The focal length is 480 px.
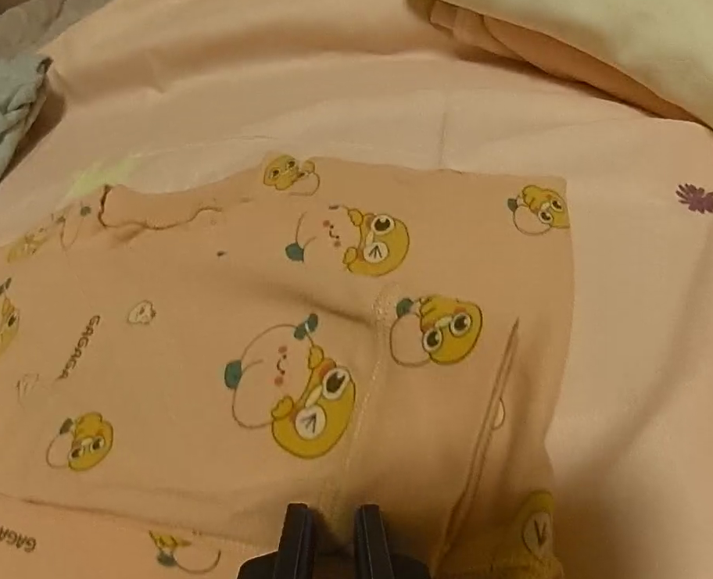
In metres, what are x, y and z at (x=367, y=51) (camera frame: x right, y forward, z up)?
(0.009, 0.336, 0.184)

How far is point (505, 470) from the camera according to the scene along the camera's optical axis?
4.28 inches

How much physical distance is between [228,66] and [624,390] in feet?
1.23

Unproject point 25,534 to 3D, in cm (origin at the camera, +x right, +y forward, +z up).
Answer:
(-11.4, 11.9, -7.6)

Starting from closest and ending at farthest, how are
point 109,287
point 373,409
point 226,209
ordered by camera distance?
point 373,409, point 109,287, point 226,209

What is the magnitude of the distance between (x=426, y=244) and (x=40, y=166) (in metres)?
0.37

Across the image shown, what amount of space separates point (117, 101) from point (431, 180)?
0.35 meters

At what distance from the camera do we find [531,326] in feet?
0.46

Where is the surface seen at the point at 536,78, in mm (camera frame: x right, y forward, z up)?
(116, 281, 144)

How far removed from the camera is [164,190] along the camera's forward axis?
0.25m

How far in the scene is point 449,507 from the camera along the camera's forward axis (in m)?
0.10

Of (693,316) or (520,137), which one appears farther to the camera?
(520,137)

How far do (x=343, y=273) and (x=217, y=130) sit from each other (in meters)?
0.18

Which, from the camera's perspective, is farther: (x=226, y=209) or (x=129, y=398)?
(x=226, y=209)

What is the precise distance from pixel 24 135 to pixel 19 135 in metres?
0.02

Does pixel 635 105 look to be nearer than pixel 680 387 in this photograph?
No

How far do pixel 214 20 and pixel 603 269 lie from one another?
0.36 m

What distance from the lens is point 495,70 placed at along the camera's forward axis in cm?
29.5

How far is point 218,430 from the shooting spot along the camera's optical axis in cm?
13.6

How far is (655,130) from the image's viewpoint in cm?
21.8

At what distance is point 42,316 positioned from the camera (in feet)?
0.63

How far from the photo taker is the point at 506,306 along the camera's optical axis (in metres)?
0.15

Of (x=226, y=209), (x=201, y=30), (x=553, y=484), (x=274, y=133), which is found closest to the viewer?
(x=553, y=484)
